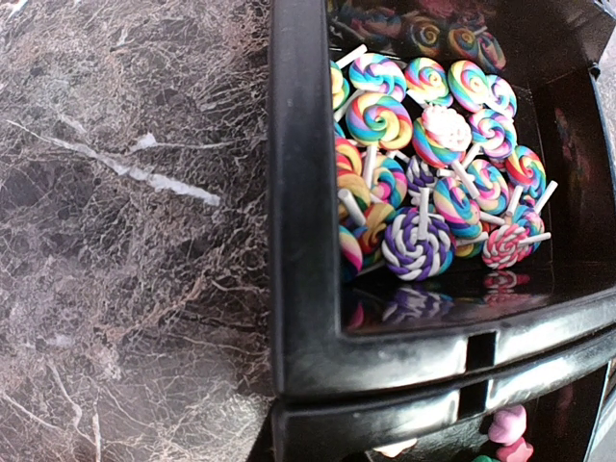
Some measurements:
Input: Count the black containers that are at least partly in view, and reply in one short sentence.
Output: There are two black containers in view.
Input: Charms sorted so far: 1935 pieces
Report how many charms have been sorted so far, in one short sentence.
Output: So far, 1935 pieces have been sorted.
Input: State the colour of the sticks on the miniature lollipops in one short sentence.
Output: The sticks are white.
Input: I'm checking: the worktop located at (116, 242) further than 0.2 meters from the camera?
Output: no
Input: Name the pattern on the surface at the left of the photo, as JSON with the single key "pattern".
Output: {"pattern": "marbled with pale veins"}
Input: Would you say the tray located at (299, 192) lies more than 0.1 meters from where the camera is?
Output: no
